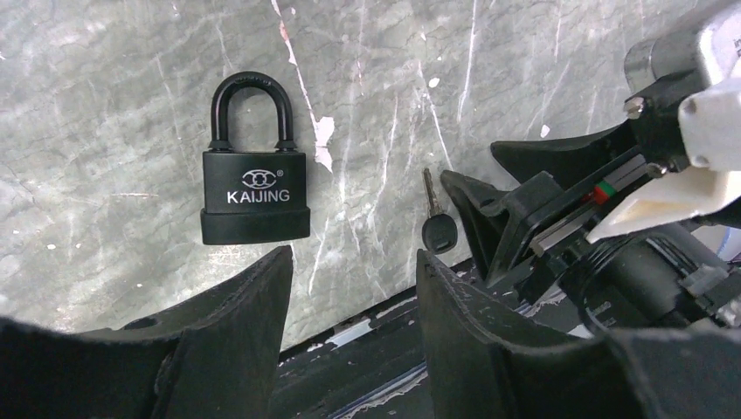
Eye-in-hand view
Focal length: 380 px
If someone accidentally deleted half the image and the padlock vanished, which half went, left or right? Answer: left
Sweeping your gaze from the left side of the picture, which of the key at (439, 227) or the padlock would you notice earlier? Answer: the padlock
